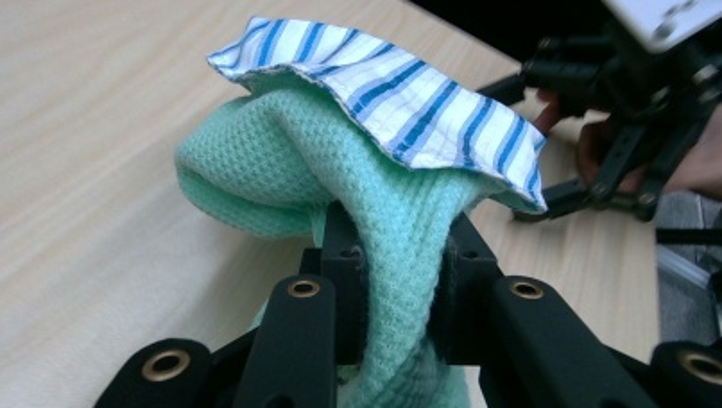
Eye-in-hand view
(1) Work out how far pixel column 411, row 333 is from the camera's viewpoint. Use a full sentence.
Solution: Pixel column 411, row 333 is at a depth of 78 millimetres.
(2) Work out how far the green cloth at column 335, row 178 is from the camera's viewpoint. Use a full sentence.
Solution: The green cloth at column 335, row 178 is at a depth of 89 millimetres.
(3) Work out how far pixel column 40, row 358 is from the camera's viewpoint. Use a full sentence.
Solution: Pixel column 40, row 358 is at a depth of 139 millimetres.
(4) Work out how far pixel column 378, row 292 is from the camera's viewpoint. Use a full sentence.
Solution: Pixel column 378, row 292 is at a depth of 80 millimetres.
(5) Work out how far pixel column 36, row 76 is from the camera's viewpoint. Use a full sentence.
Solution: Pixel column 36, row 76 is at a depth of 209 millimetres.
